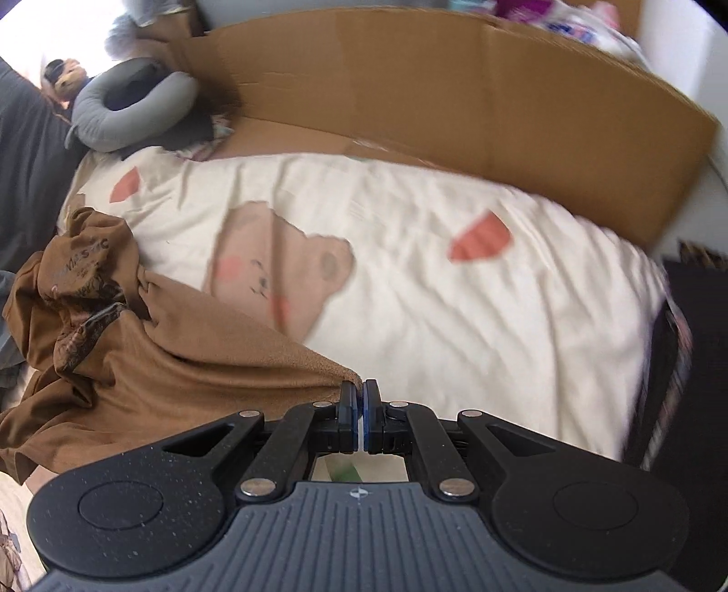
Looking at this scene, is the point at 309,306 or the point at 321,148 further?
the point at 321,148

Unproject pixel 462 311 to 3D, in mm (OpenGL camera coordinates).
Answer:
(91, -6, -294)

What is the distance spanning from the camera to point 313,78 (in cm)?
40.5

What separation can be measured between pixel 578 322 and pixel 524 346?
60mm

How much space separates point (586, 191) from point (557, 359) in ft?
0.62

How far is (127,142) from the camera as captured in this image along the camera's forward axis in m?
0.45

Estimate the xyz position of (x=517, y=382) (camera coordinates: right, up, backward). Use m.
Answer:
(0.128, -0.063, -0.251)

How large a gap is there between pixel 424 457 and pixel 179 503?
4.9 cm

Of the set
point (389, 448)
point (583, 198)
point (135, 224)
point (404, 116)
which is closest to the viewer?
point (389, 448)

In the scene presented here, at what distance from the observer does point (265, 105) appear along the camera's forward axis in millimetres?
514

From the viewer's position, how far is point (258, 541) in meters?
0.04

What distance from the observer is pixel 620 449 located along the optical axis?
0.20 m

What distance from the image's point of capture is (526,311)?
0.909 feet

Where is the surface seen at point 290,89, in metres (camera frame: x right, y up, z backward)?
(-0.111, 0.341, -0.448)

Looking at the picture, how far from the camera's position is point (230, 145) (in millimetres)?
528

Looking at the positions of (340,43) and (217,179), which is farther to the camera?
(217,179)

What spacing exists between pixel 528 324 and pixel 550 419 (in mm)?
86

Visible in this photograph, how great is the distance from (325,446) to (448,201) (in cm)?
33.0

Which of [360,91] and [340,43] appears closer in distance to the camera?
[340,43]

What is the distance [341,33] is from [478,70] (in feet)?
0.59

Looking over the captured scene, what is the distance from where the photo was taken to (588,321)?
25.7cm

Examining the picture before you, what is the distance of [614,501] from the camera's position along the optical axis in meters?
0.04

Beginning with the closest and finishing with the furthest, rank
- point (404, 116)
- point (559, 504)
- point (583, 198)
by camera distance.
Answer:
1. point (559, 504)
2. point (583, 198)
3. point (404, 116)
